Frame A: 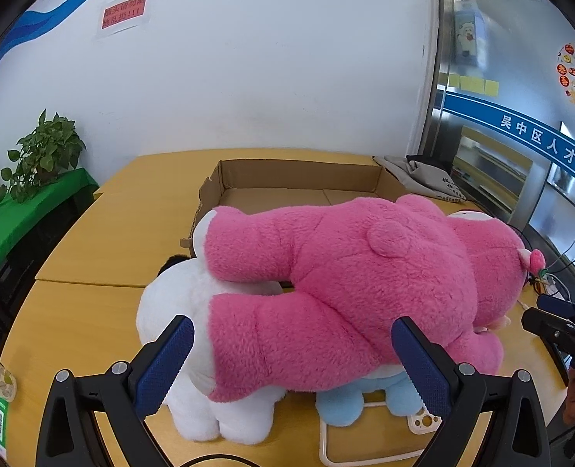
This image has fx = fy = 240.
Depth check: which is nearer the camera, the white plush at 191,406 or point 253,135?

The white plush at 191,406

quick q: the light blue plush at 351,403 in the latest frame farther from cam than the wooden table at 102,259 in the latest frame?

No

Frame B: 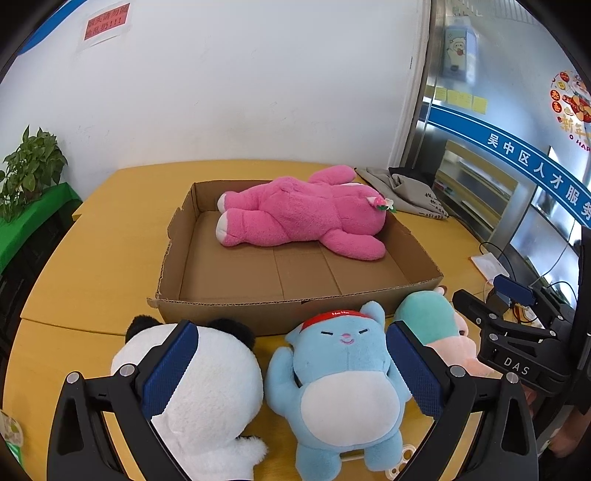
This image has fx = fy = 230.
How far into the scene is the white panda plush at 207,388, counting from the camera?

151 millimetres

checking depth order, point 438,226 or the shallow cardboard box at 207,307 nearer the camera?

The shallow cardboard box at 207,307

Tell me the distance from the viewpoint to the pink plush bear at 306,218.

415 millimetres

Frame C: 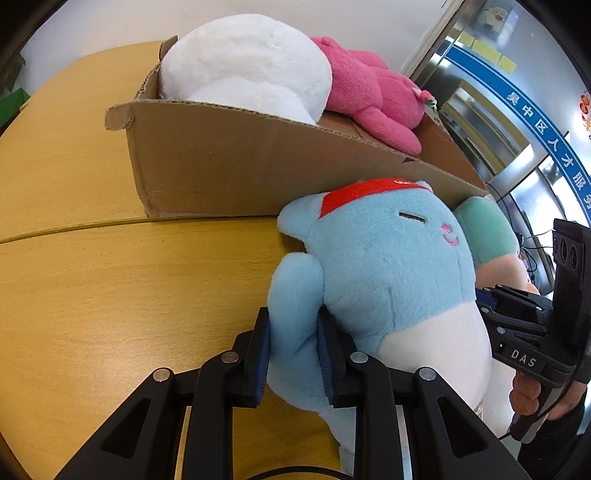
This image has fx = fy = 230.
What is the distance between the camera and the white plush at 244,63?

107 millimetres

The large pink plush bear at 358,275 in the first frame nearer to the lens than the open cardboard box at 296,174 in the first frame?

Yes

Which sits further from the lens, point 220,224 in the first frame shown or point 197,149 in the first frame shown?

Point 197,149 in the first frame shown

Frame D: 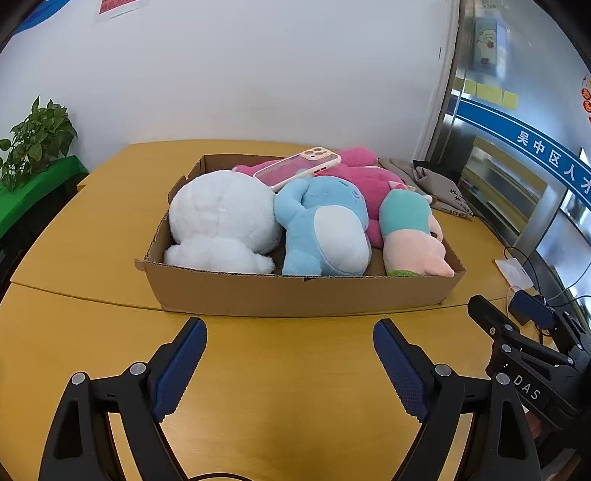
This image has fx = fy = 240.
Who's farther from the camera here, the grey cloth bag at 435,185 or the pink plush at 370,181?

The grey cloth bag

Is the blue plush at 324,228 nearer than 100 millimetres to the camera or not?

No

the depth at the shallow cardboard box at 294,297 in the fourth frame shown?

260 millimetres

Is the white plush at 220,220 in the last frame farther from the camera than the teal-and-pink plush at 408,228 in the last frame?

No

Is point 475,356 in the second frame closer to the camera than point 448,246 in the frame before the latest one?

No

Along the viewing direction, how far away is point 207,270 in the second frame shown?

379 millimetres

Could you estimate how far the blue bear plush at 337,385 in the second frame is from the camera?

190 millimetres

